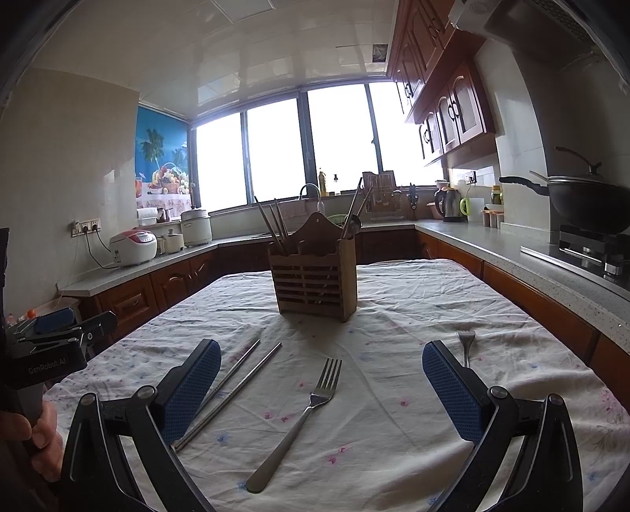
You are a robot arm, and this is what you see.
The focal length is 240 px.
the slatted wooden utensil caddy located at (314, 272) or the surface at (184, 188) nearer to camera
slatted wooden utensil caddy located at (314, 272)

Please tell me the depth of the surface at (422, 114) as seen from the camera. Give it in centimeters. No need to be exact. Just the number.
151

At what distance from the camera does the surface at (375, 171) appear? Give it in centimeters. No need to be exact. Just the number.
211

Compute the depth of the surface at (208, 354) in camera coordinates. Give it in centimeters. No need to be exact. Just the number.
9

